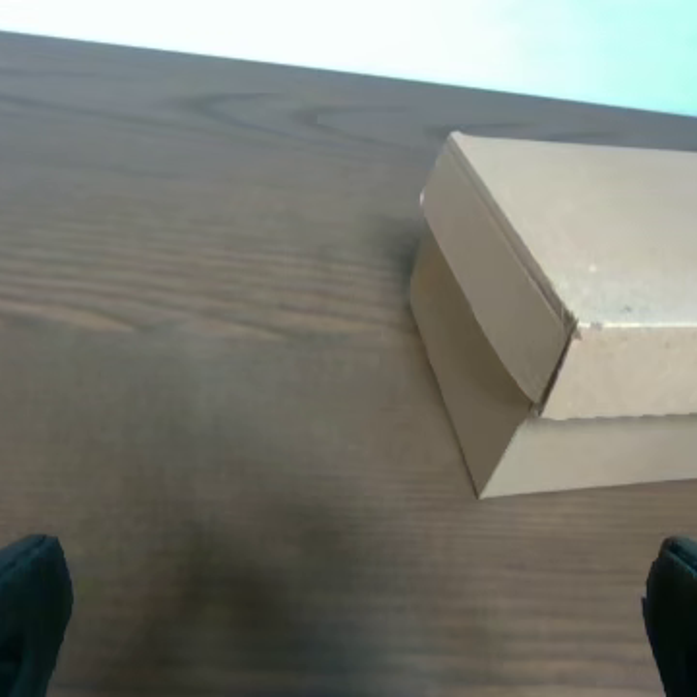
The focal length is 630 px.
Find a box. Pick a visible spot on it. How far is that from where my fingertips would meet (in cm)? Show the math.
Where the fingertips would meet: pixel (347, 572), depth ≈ 9.5 cm
Box: pixel (686, 322), depth ≈ 20.4 cm
Forward = object depth − fingertip depth = 20.4 − 9.5 = 10.9 cm
Right of the fingertips ≈ 10.9 cm
Down from the fingertips ≈ -4.3 cm
Total distance = √(forward² + right² + down²) = √(10.9² + 10.9² + (-4.3)²) = 16.0 cm
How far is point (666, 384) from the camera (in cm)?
21.9
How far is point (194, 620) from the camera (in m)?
0.218
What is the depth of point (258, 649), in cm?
21.5
